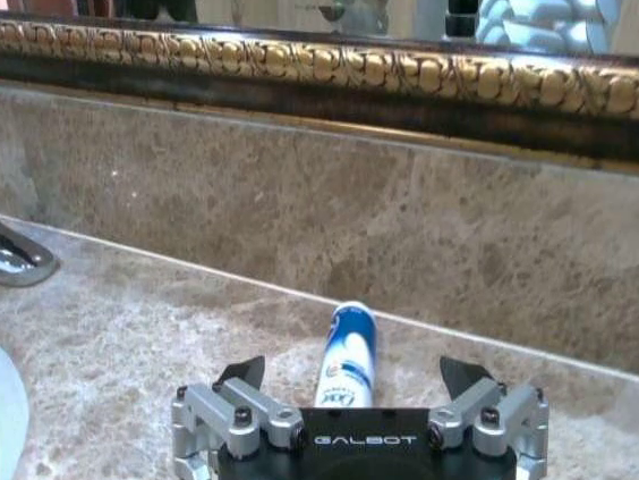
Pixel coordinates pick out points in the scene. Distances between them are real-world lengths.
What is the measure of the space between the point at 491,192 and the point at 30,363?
385mm

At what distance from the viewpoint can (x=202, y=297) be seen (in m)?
0.366

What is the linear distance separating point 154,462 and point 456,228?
255 mm

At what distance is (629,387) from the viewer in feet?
0.915

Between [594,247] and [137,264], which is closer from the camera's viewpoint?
[594,247]

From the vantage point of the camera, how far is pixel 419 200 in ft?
0.989

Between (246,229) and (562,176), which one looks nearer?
(562,176)

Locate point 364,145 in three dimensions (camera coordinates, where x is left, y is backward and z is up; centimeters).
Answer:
(-3.7, -30.3, 5.8)

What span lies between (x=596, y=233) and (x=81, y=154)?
1.615 ft

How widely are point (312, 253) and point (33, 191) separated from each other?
35.4cm

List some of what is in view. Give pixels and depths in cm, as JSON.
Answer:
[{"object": "table", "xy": [138, 331], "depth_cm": 33.2}, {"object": "tube", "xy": [347, 354], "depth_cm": 25.5}]

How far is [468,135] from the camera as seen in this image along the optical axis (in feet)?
0.902

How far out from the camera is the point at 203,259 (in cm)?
39.8

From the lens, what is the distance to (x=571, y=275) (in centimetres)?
27.9

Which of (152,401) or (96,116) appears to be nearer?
(152,401)

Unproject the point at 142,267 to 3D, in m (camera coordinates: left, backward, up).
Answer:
(0.191, -0.404, -0.022)

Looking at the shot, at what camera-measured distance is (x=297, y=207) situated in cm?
34.1

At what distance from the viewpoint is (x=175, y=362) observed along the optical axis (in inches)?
12.03
